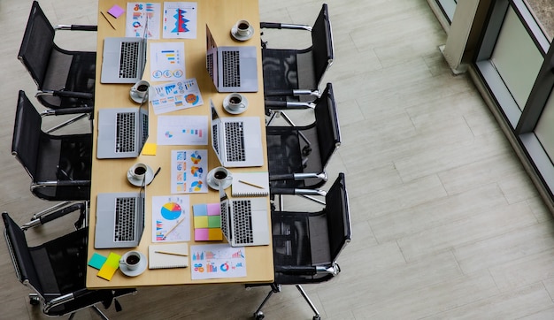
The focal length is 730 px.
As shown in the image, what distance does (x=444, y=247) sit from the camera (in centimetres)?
529

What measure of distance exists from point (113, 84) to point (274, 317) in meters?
1.93

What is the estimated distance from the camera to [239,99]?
480 cm

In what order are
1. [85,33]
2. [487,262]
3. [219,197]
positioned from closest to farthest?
[219,197]
[487,262]
[85,33]

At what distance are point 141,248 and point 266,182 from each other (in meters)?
0.87

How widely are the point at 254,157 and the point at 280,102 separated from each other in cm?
67

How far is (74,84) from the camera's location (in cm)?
522

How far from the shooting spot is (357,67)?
6.13 meters

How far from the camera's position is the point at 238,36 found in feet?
16.8

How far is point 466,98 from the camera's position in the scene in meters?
6.01

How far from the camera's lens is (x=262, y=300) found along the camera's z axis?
16.6 ft

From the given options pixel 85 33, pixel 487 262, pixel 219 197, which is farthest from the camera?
pixel 85 33

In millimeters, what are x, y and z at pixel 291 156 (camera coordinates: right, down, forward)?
(101, -22, 5039)

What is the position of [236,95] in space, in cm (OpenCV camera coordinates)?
(-27, -42, 479)

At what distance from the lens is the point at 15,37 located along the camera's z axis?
20.2 feet

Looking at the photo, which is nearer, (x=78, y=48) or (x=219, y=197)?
(x=219, y=197)

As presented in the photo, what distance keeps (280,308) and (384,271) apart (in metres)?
0.80

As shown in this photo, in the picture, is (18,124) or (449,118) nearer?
(18,124)

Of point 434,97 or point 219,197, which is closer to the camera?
point 219,197

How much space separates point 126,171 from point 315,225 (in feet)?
4.13

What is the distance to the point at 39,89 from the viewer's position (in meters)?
5.04

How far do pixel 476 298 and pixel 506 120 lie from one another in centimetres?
154

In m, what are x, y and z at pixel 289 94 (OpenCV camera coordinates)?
(0.09, -0.47, 5.19)
